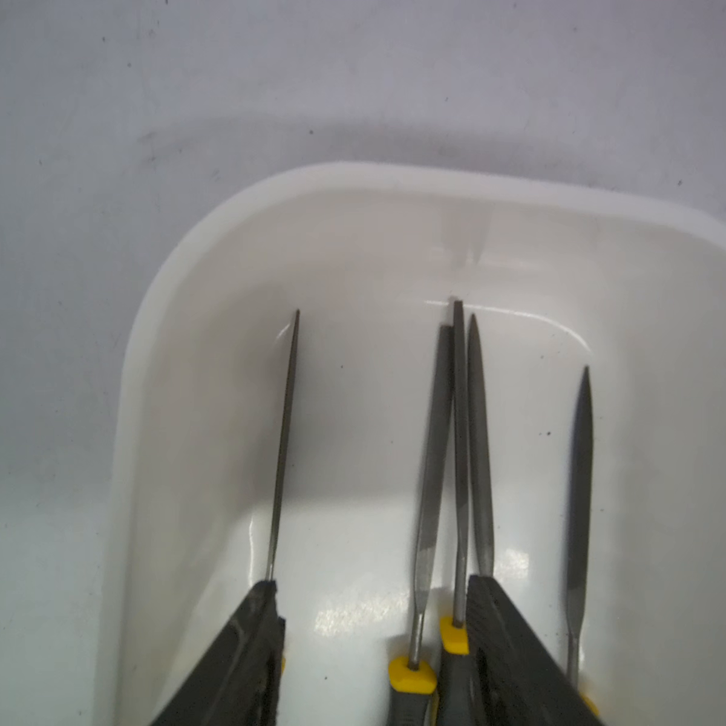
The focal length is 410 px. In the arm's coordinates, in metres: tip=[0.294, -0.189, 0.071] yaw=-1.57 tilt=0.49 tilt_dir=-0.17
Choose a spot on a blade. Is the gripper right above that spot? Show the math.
Blade: pixel (286, 417)
Spot straight below the gripper: (348, 510)
Gap right in the image ≈ -0.023 m
Gap up in the image ≈ 0.033 m
Image right, in the arm's axes = (cos(yaw), sin(yaw)) = (cos(-1.57), sin(-1.57)) = (0.001, -1.000)
Image up, in the arm's axes = (-sin(yaw), cos(yaw)) = (1.000, 0.001)
Move = gap right · image right + gap up · image up = -0.023 · (0.001, -1.000) + 0.033 · (1.000, 0.001) = (0.033, 0.023) m
Goal = tip + move = (0.294, -0.189) + (0.033, 0.023) = (0.327, -0.166) m
Distance to move = √(0.033² + 0.023²) = 0.040 m
Lined up (within 0.02 m)? 0.040 ≥ 0.02, so no
